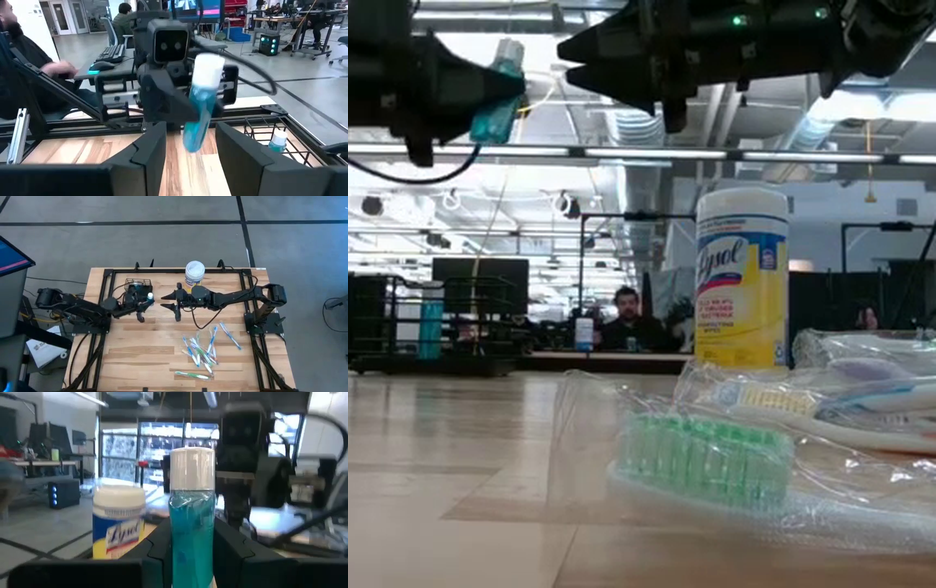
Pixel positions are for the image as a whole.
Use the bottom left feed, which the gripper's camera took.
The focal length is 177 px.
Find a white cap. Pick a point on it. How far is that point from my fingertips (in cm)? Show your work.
Where the fingertips would meet: pixel (191, 522), depth ≈ 11.0 cm
White cap: pixel (192, 470), depth ≈ 8.3 cm
Ahead = object depth − fingertip depth = 8.3 − 11.0 = -2.7 cm
Right of the fingertips ≈ -0.2 cm
Down from the fingertips ≈ -2.9 cm
Straight-line distance = √(ahead² + right² + down²) = √((-2.7)² + (-0.2)² + (-2.9)²) = 4.0 cm
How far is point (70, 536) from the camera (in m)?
2.35
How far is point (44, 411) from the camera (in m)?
3.98
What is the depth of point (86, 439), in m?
4.41
